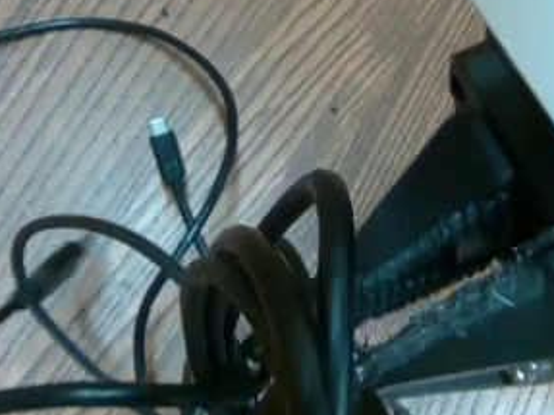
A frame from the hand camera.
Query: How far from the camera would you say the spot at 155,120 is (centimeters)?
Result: 33.7 centimeters
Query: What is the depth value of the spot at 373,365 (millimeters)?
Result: 130 millimeters
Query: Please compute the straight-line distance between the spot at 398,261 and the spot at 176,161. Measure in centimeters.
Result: 21.7 centimeters
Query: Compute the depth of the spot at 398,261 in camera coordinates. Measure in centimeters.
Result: 13.5 centimeters
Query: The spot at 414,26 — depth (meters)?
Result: 0.368 meters
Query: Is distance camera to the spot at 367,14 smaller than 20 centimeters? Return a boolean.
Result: False
